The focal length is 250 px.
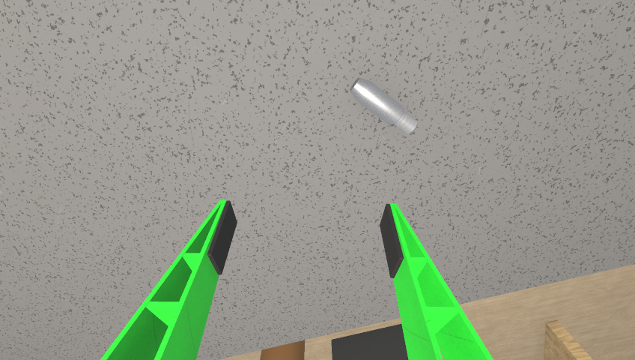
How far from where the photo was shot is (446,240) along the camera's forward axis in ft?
0.67

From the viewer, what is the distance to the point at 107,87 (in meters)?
0.15

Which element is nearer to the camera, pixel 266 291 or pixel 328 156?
pixel 328 156

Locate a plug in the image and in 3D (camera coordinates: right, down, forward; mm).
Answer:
(383, 105), at (37, -43, 145)

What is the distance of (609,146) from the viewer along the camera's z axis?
6.68 inches

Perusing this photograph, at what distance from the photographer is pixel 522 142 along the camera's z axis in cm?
16.8

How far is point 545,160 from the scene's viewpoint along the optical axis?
17.4 centimetres

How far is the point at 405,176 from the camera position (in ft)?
0.59

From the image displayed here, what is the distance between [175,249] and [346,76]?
188mm

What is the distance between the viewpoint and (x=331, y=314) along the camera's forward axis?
0.24m

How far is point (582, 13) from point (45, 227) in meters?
0.38

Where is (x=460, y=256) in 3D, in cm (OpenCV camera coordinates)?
(12.0, 6.4, 21.2)

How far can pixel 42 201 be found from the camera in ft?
0.62

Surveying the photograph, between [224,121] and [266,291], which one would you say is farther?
[266,291]

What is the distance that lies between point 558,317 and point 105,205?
2008 millimetres

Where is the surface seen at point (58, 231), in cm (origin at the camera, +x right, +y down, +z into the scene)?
(-20.5, 4.1, 20.0)

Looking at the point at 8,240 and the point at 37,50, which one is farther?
the point at 8,240

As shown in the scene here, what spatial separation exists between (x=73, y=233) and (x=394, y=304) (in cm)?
27.9
